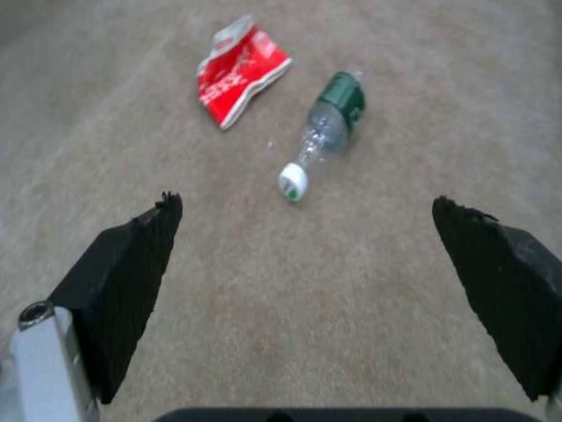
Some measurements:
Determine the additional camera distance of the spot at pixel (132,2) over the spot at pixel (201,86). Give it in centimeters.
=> Approximately 13.9 cm.
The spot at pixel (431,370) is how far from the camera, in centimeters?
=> Approximately 30.2 cm.
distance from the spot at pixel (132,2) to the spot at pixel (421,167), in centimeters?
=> Approximately 56.2 cm.
